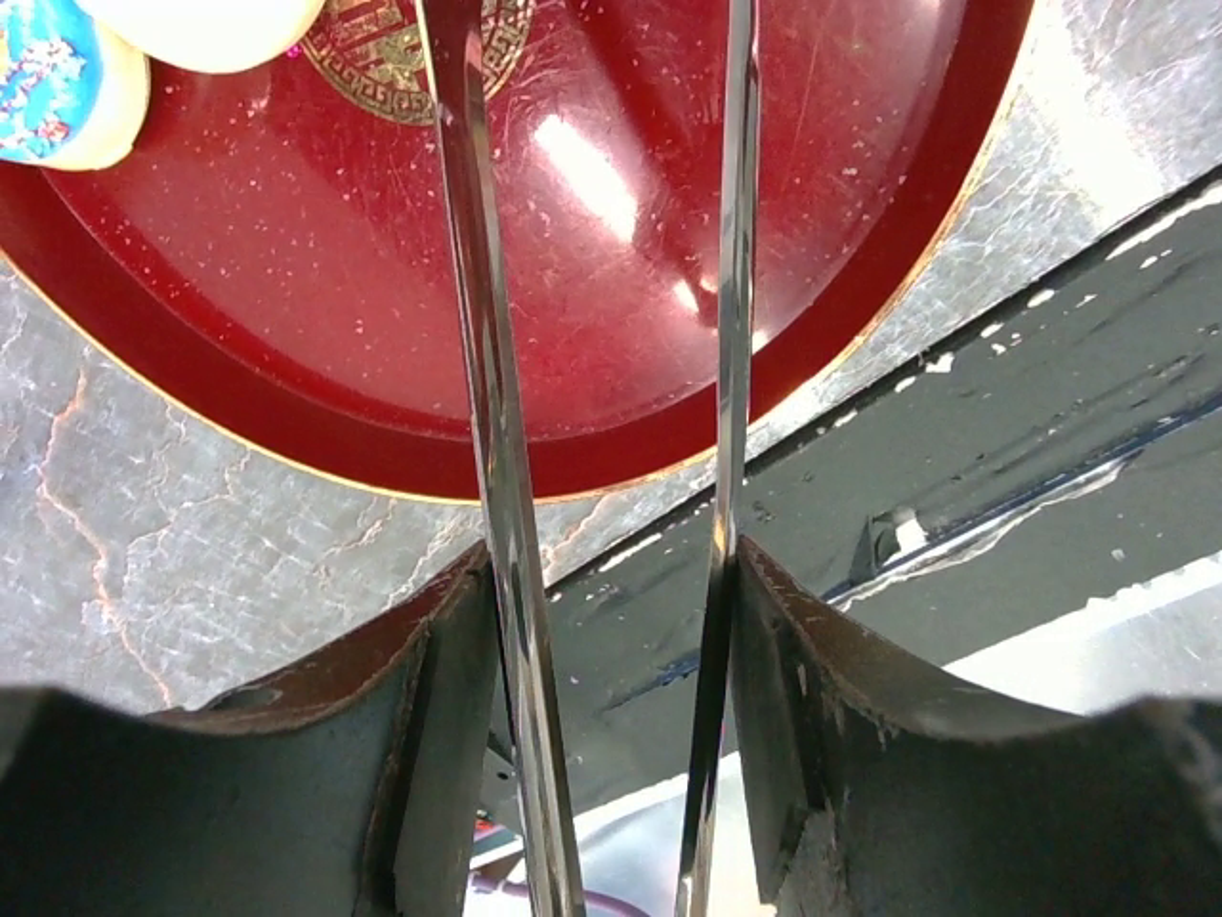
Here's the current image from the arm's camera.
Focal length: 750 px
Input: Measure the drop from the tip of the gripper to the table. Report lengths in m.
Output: 0.107 m
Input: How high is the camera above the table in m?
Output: 0.220 m
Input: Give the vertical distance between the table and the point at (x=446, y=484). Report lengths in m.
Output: 0.022 m
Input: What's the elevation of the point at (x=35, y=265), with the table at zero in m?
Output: 0.026 m
